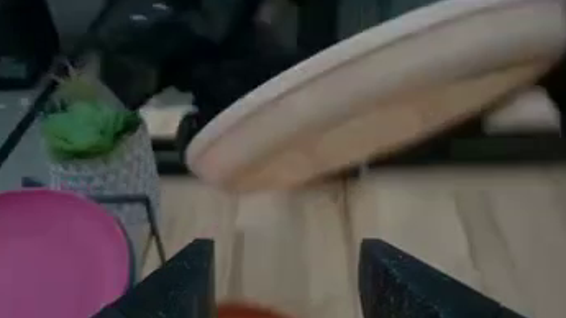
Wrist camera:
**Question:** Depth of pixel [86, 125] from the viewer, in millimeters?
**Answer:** Approximately 619 mm.

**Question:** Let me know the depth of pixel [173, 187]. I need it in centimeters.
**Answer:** Approximately 77.3 cm.

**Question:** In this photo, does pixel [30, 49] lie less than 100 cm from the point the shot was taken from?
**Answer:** No.

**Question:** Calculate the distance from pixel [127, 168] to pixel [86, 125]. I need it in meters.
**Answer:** Approximately 0.070 m.

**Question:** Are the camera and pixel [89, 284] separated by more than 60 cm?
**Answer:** No.

